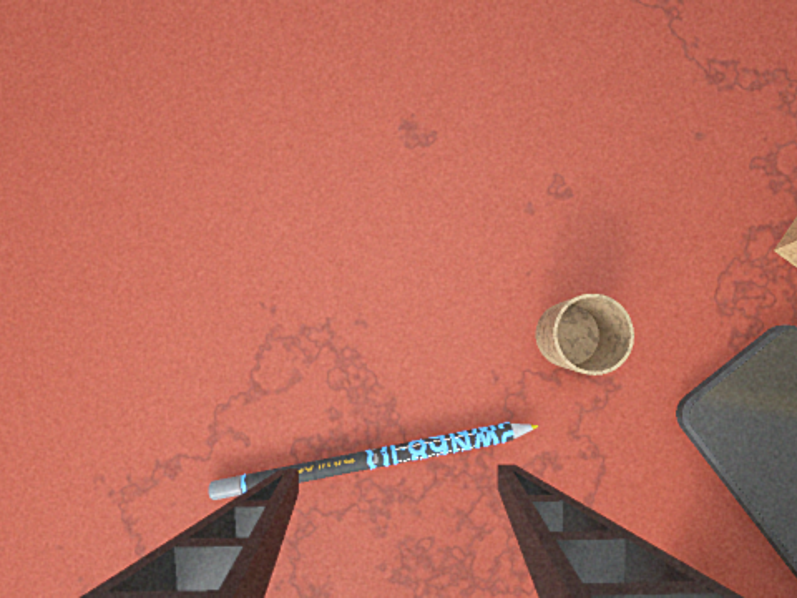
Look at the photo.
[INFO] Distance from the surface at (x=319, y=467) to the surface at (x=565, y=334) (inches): 5
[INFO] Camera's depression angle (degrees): 85
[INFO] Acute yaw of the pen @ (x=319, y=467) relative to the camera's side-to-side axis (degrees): 11
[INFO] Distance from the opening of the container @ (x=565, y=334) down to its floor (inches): 1
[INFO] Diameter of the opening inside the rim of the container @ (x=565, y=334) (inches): 1
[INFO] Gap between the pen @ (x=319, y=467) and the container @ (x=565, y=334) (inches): 1
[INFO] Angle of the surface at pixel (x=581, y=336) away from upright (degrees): 90
